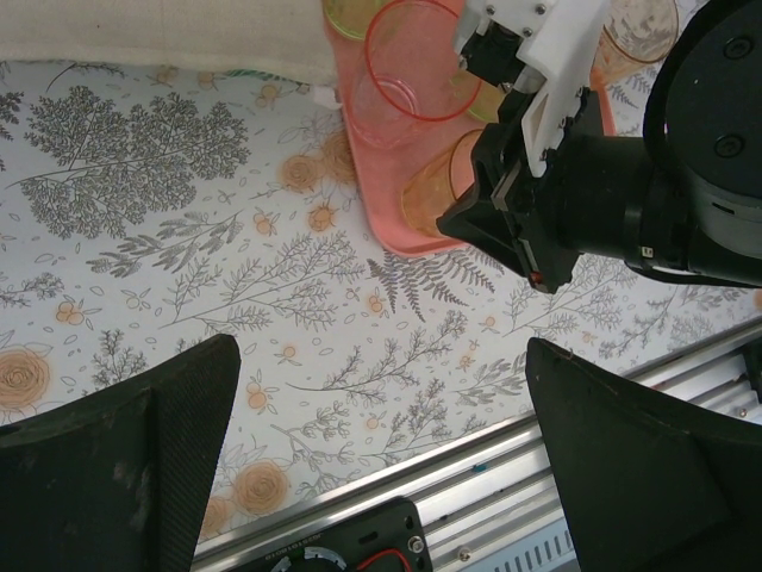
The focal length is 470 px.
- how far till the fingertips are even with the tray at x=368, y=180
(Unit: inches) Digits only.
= 9.1
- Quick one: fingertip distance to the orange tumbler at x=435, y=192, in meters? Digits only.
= 0.232
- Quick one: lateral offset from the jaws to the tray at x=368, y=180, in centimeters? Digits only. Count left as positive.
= +1.1
